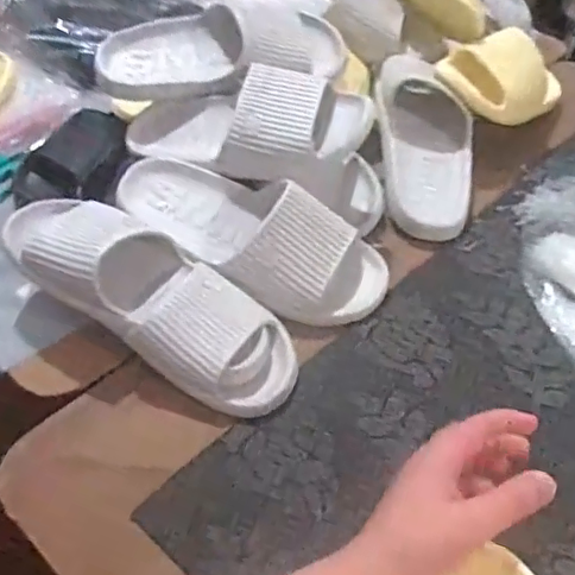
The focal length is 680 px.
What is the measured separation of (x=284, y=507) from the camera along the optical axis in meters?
0.517

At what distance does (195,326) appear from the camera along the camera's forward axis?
56.9 cm

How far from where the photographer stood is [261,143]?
64.6 cm

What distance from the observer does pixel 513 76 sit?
792mm

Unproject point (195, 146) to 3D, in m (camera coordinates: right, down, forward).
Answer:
(-0.094, -0.144, 0.695)

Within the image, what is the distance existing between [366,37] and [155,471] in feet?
1.861

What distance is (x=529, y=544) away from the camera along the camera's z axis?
50.2cm

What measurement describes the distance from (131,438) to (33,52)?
1.923ft

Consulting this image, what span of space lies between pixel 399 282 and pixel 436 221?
9.7 centimetres

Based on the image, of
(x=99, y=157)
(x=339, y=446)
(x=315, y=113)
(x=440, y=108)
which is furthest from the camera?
(x=440, y=108)

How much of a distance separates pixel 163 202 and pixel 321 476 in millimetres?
305

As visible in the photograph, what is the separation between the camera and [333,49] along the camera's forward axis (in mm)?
738

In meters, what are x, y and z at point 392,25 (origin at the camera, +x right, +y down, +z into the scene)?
(0.127, -0.316, 0.823)

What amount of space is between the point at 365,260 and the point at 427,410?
16.5 cm

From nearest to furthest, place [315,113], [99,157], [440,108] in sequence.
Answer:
[315,113]
[99,157]
[440,108]

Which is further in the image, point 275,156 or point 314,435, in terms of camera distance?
point 275,156

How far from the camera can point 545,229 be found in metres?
0.729

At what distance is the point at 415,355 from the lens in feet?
2.063

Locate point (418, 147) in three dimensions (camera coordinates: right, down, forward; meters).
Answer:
(0.150, -0.159, 0.780)

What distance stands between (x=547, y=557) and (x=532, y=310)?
24.8cm

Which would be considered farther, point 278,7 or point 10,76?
point 10,76

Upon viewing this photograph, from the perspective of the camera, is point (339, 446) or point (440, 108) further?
point (440, 108)

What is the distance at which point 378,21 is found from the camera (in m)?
0.818
